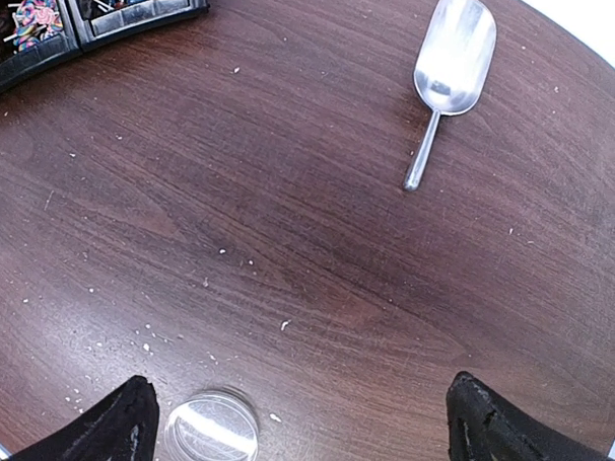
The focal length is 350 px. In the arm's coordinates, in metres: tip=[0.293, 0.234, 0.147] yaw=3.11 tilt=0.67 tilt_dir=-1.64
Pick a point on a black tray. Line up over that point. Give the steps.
Black tray: pixel (185, 4)
Going straight down, the gripper lands at: (294, 346)
Error right in the image: about -0.091 m
Error up in the image: about 0.268 m
Image right, in the arm's axes = (cos(yaw), sin(yaw)) = (cos(3.11), sin(3.11)) = (-1.000, 0.032)
Image up, in the arm's axes = (-sin(yaw), cos(yaw)) = (-0.032, -1.000)
Move = error right * image right + error up * image up = -0.091 * (-1.000, 0.032) + 0.268 * (-0.032, -1.000) = (0.082, -0.271) m
Goal = tip + move = (0.293, 0.234) + (0.082, -0.271) = (0.375, -0.037) m
Distance to move = sqrt(0.082^2 + (-0.271)^2) = 0.283 m
Lined up to begin with (within 0.02 m)? 0.283 >= 0.02, so no
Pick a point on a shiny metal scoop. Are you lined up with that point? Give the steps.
Shiny metal scoop: pixel (456, 55)
Going straight down, the gripper lands at: (294, 346)
Error right in the image: about 0.126 m
Error up in the image: about 0.204 m
Image right, in the arm's axes = (cos(yaw), sin(yaw)) = (cos(3.11), sin(3.11)) = (-1.000, 0.032)
Image up, in the arm's axes = (-sin(yaw), cos(yaw)) = (-0.032, -1.000)
Move = error right * image right + error up * image up = 0.126 * (-1.000, 0.032) + 0.204 * (-0.032, -1.000) = (-0.133, -0.200) m
Goal = tip + move = (0.293, 0.234) + (-0.133, -0.200) = (0.160, 0.034) m
Distance to move = sqrt((-0.133)^2 + (-0.200)^2) = 0.240 m
Lined up (within 0.02 m)? 0.240 >= 0.02, so no
